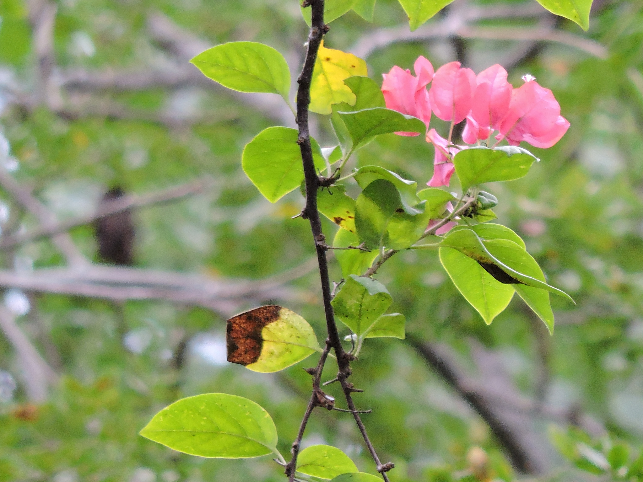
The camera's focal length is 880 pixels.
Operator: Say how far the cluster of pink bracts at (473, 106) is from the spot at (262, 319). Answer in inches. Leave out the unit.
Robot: 5.9
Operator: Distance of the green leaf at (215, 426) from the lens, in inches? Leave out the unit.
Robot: 16.5
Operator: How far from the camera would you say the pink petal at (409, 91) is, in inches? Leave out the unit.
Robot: 17.3
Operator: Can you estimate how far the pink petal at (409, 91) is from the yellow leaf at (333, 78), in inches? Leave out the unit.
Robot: 1.5
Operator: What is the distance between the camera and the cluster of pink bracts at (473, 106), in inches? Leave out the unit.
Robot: 17.3
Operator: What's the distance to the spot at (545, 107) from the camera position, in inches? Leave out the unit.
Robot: 17.0
